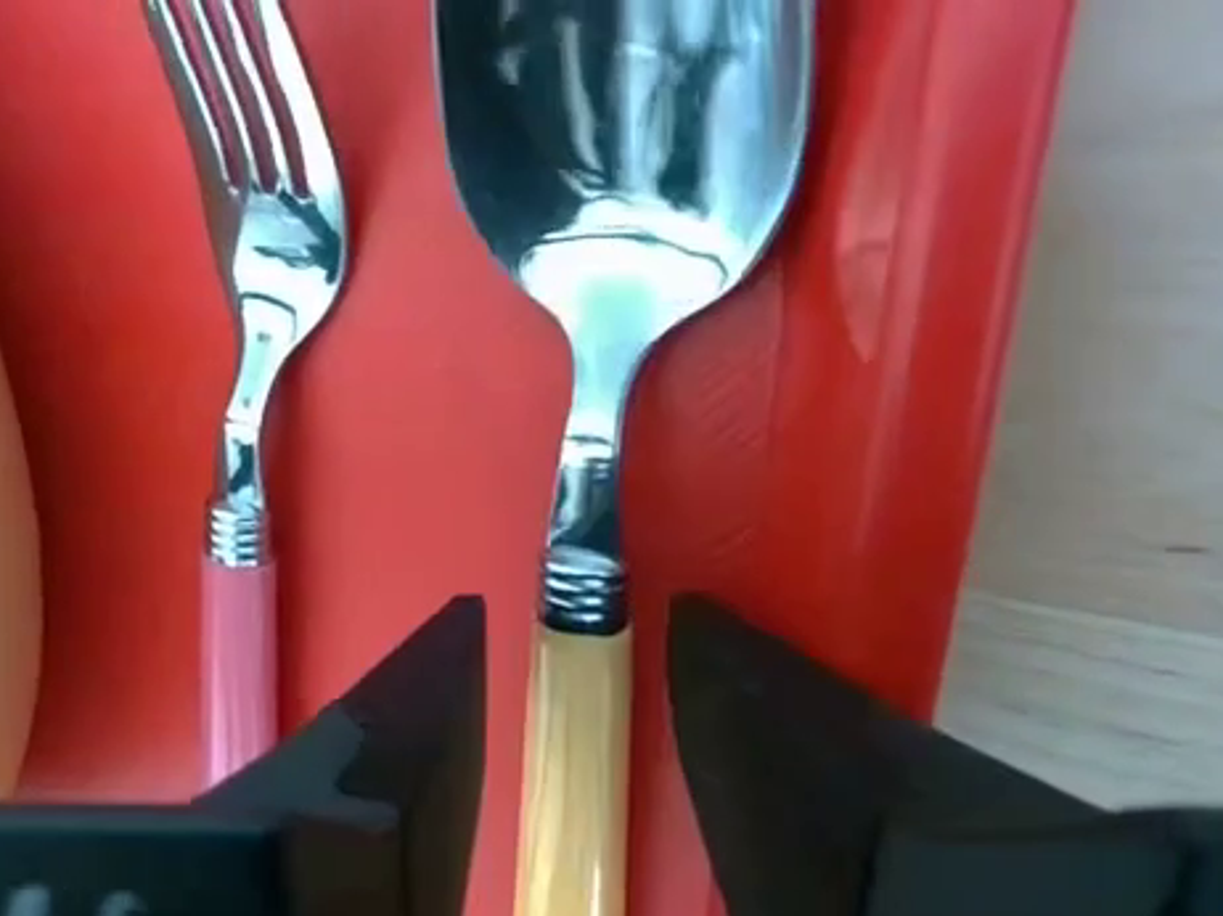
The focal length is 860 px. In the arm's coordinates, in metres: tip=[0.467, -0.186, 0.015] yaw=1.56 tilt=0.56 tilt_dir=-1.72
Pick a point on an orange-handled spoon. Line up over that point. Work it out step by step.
Orange-handled spoon: pixel (591, 398)
Spot straight below the gripper: (571, 628)
Gap right in the image ≈ 0.001 m
Gap up in the image ≈ 0.029 m
Image right, in the arm's axes = (cos(yaw), sin(yaw)) = (cos(1.56), sin(1.56)) = (0.011, 1.000)
Image up, in the arm's axes = (-sin(yaw), cos(yaw)) = (-1.000, 0.011)
Move = gap right × image right + gap up × image up = 0.001 × (0.011, 1.000) + 0.029 × (-1.000, 0.011) = (-0.029, 0.001) m
Goal = tip + move = (0.467, -0.186) + (-0.029, 0.001) = (0.438, -0.185) m
Distance to move = √((-0.029)² + 0.001²) = 0.029 m
Already lined up (within 0.02 m)? 0.029 ≥ 0.02, so no
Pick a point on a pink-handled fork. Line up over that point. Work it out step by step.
Pink-handled fork: pixel (255, 398)
Spot straight below the gripper: (571, 628)
Gap right in the image ≈ -0.055 m
Gap up in the image ≈ 0.023 m
Image right, in the arm's axes = (cos(yaw), sin(yaw)) = (cos(1.56), sin(1.56)) = (0.011, 1.000)
Image up, in the arm's axes = (-sin(yaw), cos(yaw)) = (-1.000, 0.011)
Move = gap right × image right + gap up × image up = -0.055 × (0.011, 1.000) + 0.023 × (-1.000, 0.011) = (-0.024, -0.055) m
Goal = tip + move = (0.467, -0.186) + (-0.024, -0.055) = (0.443, -0.241) m
Distance to move = √((-0.024)² + (-0.055)²) = 0.060 m
Already lined up (within 0.02 m)? 0.060 ≥ 0.02, so no
